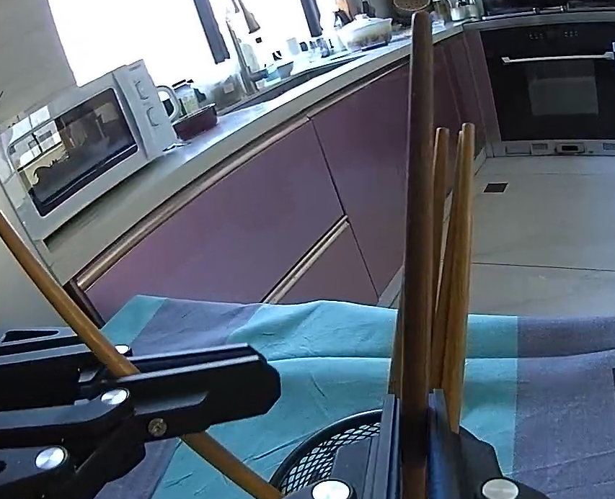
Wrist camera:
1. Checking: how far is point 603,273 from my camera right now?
1.226 meters
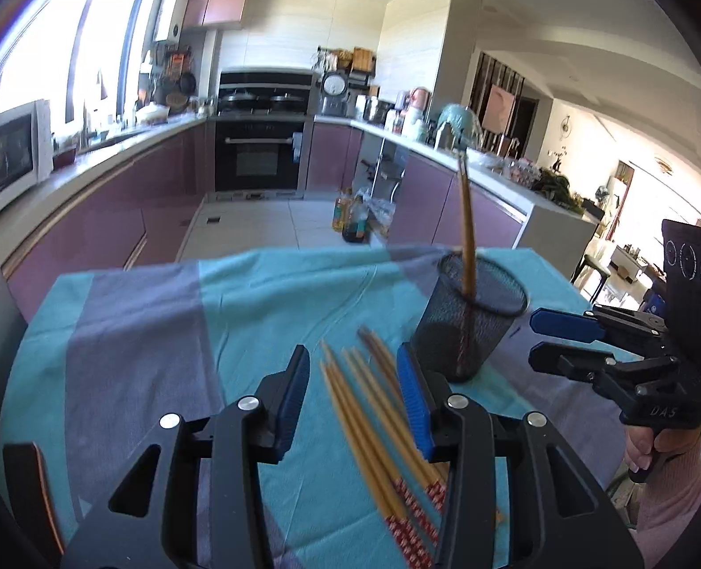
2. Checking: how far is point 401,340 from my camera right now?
0.275 meters
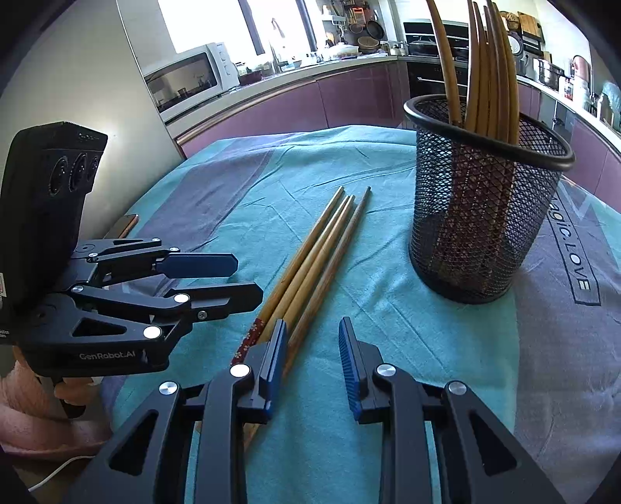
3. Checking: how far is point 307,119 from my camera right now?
0.880 meters
